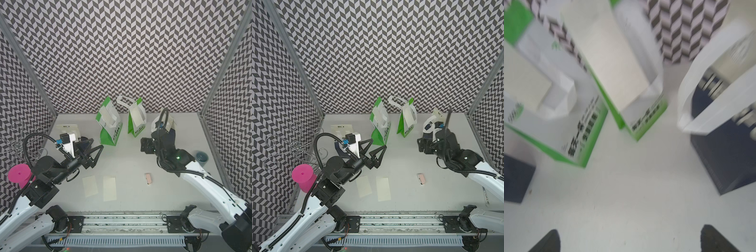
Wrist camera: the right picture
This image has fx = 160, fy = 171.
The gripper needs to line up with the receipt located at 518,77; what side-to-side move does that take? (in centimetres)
Around 19.0 centimetres left.
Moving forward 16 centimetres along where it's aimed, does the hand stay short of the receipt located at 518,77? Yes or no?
Yes
